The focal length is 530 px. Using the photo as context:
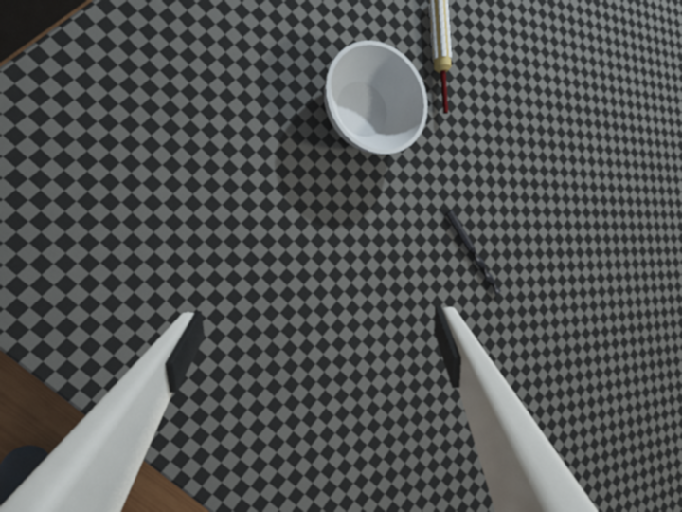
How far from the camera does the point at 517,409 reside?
109mm

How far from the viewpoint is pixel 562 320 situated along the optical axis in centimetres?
50.3

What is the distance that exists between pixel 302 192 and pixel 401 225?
0.293 ft

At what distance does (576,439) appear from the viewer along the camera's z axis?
499 mm

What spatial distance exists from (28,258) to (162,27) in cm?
18.0

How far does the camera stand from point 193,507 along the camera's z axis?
116.7 centimetres

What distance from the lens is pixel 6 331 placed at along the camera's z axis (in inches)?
12.41

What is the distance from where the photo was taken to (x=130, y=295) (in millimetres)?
345

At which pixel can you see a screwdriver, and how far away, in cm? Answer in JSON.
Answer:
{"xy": [440, 44], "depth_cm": 45.0}

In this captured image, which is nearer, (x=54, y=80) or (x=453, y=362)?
(x=453, y=362)

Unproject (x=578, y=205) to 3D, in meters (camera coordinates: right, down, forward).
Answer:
(0.236, -0.050, 0.523)

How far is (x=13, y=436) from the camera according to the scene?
1.038m

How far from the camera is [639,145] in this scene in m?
0.569

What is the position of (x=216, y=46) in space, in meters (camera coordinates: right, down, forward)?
(-0.090, -0.152, 0.382)

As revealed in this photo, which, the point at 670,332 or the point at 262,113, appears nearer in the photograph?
the point at 262,113

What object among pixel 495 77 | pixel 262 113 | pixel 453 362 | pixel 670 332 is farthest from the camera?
pixel 670 332

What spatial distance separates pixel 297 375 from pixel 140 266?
0.136 meters

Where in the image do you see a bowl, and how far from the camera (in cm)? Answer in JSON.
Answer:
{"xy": [375, 98], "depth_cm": 43.0}

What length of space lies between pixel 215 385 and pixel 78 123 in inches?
7.68
